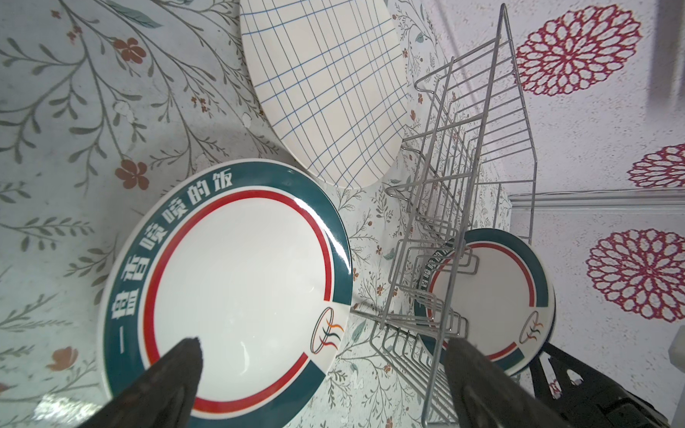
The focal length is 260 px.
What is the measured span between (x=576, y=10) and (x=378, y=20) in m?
0.353

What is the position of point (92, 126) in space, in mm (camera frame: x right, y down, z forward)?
(-150, -49, 142)

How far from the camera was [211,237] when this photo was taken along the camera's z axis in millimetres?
178

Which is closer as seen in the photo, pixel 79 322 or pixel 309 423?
pixel 79 322

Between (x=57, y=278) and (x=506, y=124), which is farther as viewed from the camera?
(x=506, y=124)

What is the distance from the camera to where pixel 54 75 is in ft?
0.425

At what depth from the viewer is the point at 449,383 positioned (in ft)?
0.310

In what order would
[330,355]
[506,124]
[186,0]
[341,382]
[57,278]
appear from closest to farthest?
[57,278]
[186,0]
[330,355]
[341,382]
[506,124]

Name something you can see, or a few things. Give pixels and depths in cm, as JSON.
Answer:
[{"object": "teal-rimmed plate", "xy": [232, 280], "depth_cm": 19.3}, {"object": "larger cream plate", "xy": [328, 77], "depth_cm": 27.4}]

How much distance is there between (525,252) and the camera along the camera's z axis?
0.316 m

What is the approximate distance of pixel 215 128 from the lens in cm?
19.4

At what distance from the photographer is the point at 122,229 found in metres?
0.153

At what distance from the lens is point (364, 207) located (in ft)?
1.075

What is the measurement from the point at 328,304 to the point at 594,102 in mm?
678

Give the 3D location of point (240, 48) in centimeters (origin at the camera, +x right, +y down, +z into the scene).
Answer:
(-8.7, -13.2, 20.8)

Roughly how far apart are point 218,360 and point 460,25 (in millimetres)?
628

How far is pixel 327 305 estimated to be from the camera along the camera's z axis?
256mm

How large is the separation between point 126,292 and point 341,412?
0.870 feet
